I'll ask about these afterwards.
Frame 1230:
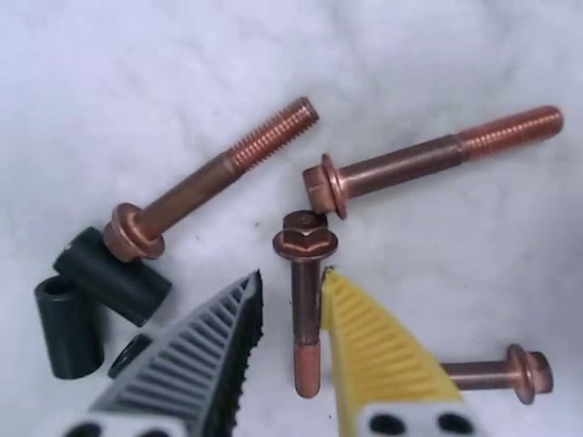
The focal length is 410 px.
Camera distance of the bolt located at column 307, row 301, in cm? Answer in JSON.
{"value_cm": 14.4}
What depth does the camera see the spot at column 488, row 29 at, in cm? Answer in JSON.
{"value_cm": 12.2}
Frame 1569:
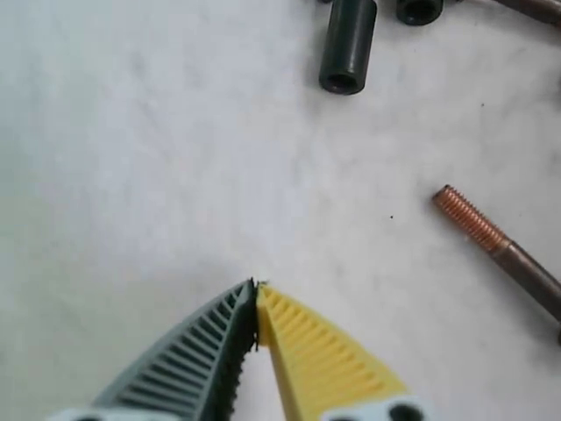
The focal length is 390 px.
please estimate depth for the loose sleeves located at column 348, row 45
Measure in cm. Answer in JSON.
{"value_cm": 14.9}
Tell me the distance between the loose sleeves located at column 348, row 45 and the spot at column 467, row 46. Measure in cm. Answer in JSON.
{"value_cm": 5.6}
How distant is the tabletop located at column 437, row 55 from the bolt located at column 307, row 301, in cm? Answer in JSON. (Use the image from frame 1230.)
{"value_cm": 9.0}
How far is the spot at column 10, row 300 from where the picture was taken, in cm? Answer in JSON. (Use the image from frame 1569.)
{"value_cm": 15.3}
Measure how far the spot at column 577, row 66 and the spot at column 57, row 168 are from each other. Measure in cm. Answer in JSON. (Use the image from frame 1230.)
{"value_cm": 17.3}
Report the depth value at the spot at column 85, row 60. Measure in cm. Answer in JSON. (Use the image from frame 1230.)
{"value_cm": 13.4}
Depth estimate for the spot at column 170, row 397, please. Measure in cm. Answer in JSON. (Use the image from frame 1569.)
{"value_cm": 8.3}
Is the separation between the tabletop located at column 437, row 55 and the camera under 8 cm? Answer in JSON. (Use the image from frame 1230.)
{"value": false}
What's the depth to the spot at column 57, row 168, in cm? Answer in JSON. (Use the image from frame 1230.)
{"value_cm": 14.7}
